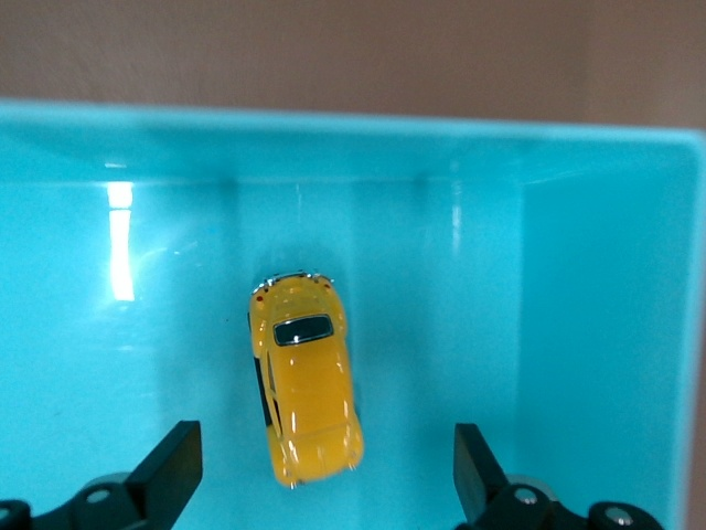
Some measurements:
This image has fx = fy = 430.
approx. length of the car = 8 centimeters
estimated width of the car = 4 centimeters
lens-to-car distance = 16 centimeters
